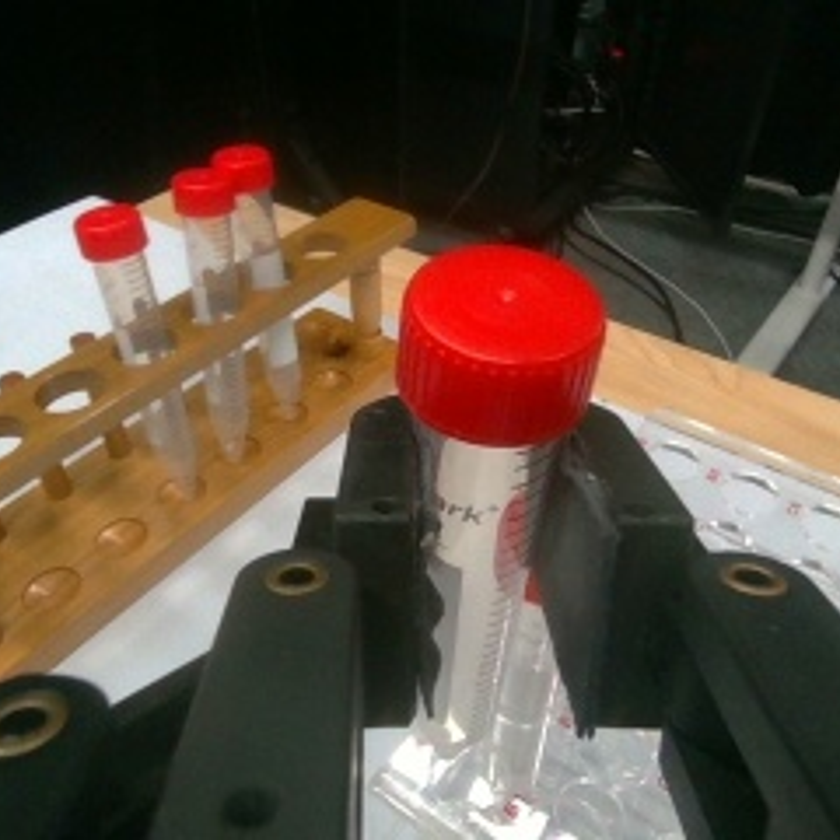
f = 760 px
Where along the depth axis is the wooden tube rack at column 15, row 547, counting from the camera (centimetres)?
28.4 cm.
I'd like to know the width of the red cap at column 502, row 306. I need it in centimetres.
1.7 cm.
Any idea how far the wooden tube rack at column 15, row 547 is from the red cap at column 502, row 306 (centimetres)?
27.5 cm.
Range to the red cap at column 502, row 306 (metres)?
0.064 m.
